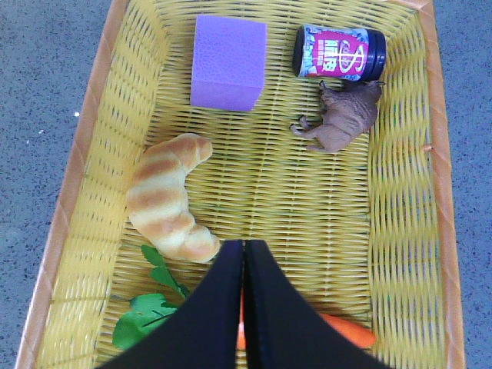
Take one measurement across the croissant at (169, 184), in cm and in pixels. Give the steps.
Physical size ≈ 9.8 cm
Endpoints: (166, 141), (175, 258)
Apparent size = √((175 − 166)² + (258 − 141)²) = 117 px
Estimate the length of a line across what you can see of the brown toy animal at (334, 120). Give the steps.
Physical size ≈ 8.0 cm
Endpoints: (314, 150), (361, 82)
Apparent size = √((361 − 314)² + (150 − 82)²) = 83 px
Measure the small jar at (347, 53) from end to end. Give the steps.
Physical size ≈ 8.4 cm
Endpoints: (294, 50), (385, 56)
Apparent size = √((385 − 294)² + (56 − 50)²) = 91 px
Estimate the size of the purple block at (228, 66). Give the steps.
Physical size ≈ 7.7 cm
Endpoints: (225, 108), (232, 19)
Apparent size = √((232 − 225)² + (108 − 19)²) = 89 px
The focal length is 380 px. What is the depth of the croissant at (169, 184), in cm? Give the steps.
Depth = focal length × physical size / apparent size = 380 × 9.8 / 117 = 31.8 cm
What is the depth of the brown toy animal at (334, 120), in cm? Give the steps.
Depth = focal length × physical size / apparent size = 380 × 8.0 / 83 = 36.6 cm
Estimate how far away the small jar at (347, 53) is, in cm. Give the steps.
Depth = focal length × physical size / apparent size = 380 × 8.4 / 91 = 35.1 cm
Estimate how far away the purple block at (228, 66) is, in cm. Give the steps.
Depth = focal length × physical size / apparent size = 380 × 7.7 / 89 = 32.9 cm
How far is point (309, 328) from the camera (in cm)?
6.7
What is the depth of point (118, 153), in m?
0.312
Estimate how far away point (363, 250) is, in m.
0.340
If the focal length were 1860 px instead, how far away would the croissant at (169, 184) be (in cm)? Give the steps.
Depth = focal length × physical size / apparent size = 1860 × 9.8 / 117 = 155.8 cm
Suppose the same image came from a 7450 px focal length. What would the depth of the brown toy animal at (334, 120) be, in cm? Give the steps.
Depth = focal length × physical size / apparent size = 7450 × 8.0 / 83 = 718.1 cm
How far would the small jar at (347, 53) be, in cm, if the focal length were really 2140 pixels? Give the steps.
Depth = focal length × physical size / apparent size = 2140 × 8.4 / 91 = 197.5 cm
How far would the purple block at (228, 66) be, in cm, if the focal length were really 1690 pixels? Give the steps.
Depth = focal length × physical size / apparent size = 1690 × 7.7 / 89 = 146.2 cm
